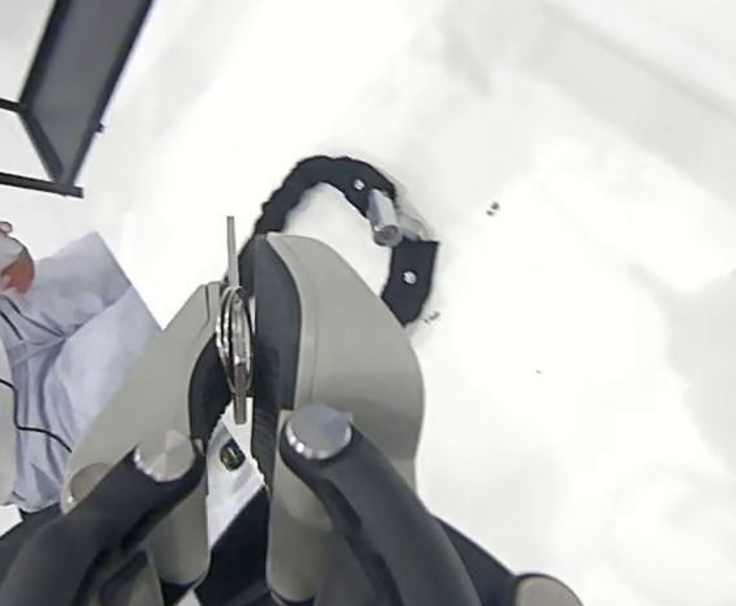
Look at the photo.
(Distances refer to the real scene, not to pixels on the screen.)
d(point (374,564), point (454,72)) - 41.5 centimetres
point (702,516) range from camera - 34.8 centimetres
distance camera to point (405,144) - 46.1 centimetres
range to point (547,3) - 35.8 centimetres
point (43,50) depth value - 128.9 centimetres
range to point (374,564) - 7.4 centimetres
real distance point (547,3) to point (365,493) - 35.2 centimetres
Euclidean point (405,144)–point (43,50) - 121.2 centimetres
